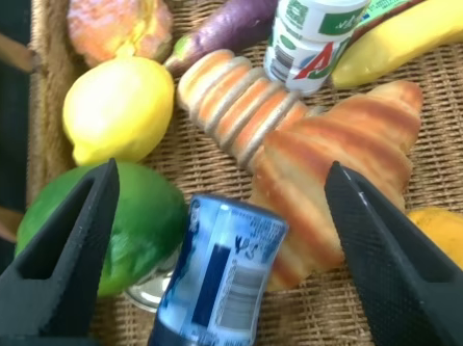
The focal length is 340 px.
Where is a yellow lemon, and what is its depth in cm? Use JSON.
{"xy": [119, 109], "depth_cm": 20.6}
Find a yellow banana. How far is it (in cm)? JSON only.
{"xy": [448, 25], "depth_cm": 23.9}
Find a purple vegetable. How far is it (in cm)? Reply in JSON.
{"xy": [224, 37], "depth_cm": 25.1}
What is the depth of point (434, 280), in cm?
8.1
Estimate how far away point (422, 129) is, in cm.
25.3
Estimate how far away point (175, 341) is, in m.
0.15
